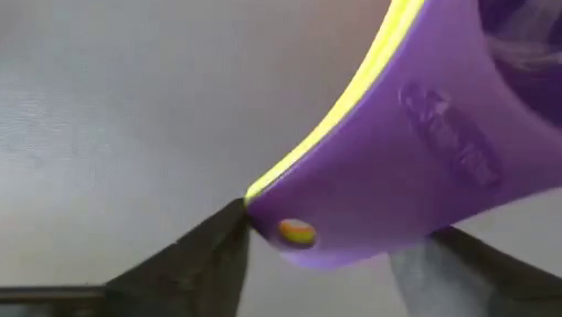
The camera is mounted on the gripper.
Query: Estimate depth: the surface at column 166, row 231.
a: 3.8 centimetres b: 7.9 centimetres c: 16.3 centimetres
Result: c
Query: Estimate the camera's range to the surface at column 161, row 183.
a: 26.3 centimetres b: 15.3 centimetres
Result: b
Query: Tell me by how much the surface at column 343, row 270 is farther from the camera than the surface at column 453, row 172.
a: 19.8 centimetres b: 9.4 centimetres c: 41.9 centimetres
Result: b
